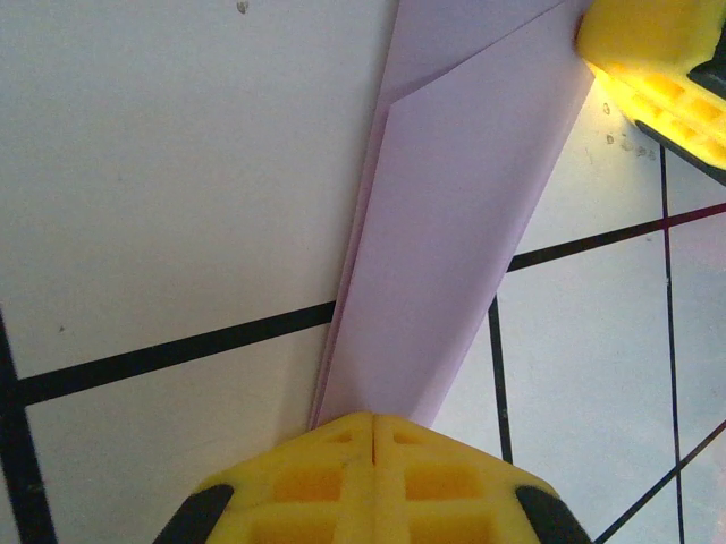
In camera coordinates, pixel column 62, row 348 has a depth of 66 millimetres.
The paper located at column 454, row 227 appears at a camera distance of 108 millimetres.
Seen from the camera, pixel column 447, row 153 lies at a depth of 106 millimetres.
Looking through the camera, pixel column 394, row 169 is about 98 millimetres away.
Measured from the camera, the farther of pixel column 604, row 31 and pixel column 100, row 244 is pixel column 604, row 31.
By my estimate, pixel column 301, row 248 is 86 millimetres from the camera.
Pixel column 500, row 462 has a depth from the camera of 71 millimetres.
